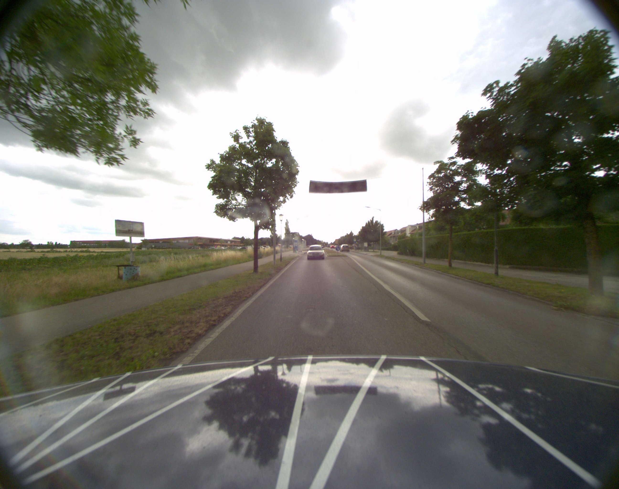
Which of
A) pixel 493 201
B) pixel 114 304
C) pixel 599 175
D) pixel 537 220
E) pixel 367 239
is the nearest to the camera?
pixel 599 175

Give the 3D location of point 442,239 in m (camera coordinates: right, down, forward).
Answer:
(10.93, -0.59, 18.01)

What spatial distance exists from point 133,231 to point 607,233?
825 inches

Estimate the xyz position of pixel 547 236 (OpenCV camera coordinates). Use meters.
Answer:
(11.89, -0.54, 10.93)

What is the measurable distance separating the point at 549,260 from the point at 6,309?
20530mm

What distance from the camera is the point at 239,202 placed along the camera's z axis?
1174 cm

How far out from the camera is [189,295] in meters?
7.53

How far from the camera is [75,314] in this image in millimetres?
5709

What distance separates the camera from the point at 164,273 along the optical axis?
1128 cm

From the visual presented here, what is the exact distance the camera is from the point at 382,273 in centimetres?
1195

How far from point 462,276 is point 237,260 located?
57.6ft

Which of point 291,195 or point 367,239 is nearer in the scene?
point 291,195

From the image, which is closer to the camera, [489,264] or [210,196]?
[210,196]

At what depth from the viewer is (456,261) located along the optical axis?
1673 centimetres

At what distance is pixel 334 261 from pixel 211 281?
11732 millimetres

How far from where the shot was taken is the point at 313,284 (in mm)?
9005

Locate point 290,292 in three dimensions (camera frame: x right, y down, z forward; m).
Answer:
(-0.72, 1.58, 7.57)

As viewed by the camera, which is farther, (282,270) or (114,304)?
(282,270)

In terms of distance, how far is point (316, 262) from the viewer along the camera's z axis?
1933cm

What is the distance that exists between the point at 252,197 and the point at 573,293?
1149 centimetres

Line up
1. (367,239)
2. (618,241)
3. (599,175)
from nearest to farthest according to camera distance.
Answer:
(599,175), (618,241), (367,239)

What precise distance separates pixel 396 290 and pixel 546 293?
4.24 m

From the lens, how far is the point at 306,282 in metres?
9.51
